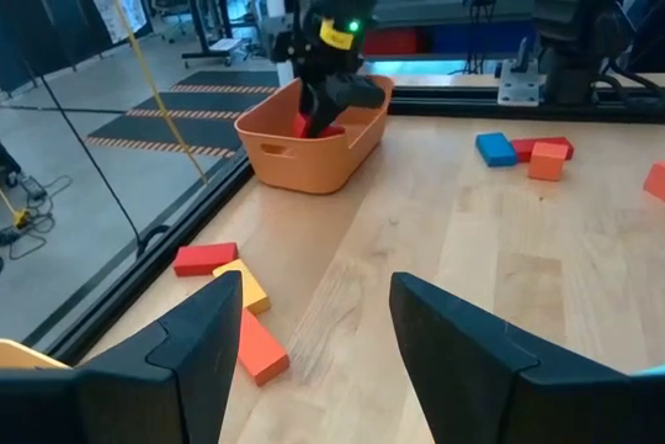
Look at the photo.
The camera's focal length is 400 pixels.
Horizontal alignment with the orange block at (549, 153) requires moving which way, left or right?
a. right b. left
a
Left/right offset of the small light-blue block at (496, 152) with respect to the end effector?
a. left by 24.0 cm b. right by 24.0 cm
b
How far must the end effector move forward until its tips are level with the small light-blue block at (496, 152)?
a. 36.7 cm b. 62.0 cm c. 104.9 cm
a
